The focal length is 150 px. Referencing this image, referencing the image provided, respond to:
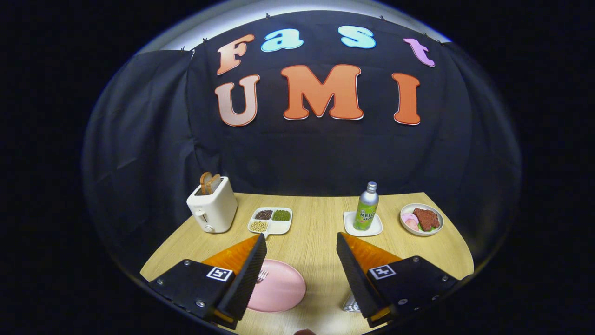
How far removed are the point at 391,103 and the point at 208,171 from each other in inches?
44.17

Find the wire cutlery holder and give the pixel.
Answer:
[351,304]

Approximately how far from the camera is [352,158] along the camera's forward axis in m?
0.687

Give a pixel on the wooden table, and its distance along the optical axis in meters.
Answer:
(315, 223), 0.541 meters

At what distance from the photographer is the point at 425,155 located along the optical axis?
1.946 ft

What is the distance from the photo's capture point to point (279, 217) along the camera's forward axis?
1.832 feet

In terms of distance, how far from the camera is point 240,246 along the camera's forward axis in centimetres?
11.0

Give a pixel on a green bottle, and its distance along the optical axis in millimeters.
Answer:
(366, 208), 411 millimeters

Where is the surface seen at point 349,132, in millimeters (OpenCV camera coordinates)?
(214, -208, 632)

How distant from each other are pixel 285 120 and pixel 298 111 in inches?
3.04

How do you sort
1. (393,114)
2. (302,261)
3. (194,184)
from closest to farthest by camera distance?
(302,261) → (393,114) → (194,184)

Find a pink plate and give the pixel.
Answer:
[279,288]

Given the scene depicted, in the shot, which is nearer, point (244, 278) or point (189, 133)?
point (244, 278)

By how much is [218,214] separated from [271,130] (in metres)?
0.491

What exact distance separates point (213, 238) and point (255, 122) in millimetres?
623

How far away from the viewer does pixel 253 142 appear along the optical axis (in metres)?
0.749

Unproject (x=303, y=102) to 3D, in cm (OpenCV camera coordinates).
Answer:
(0.7, -35.8, 60.4)

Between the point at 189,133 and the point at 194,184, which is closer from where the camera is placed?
the point at 189,133

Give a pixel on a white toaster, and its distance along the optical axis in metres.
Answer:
(213, 207), 0.419 metres

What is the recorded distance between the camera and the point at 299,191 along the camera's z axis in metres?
0.830

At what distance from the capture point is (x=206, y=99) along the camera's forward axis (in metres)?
0.667

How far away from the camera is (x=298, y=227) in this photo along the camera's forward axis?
522 millimetres
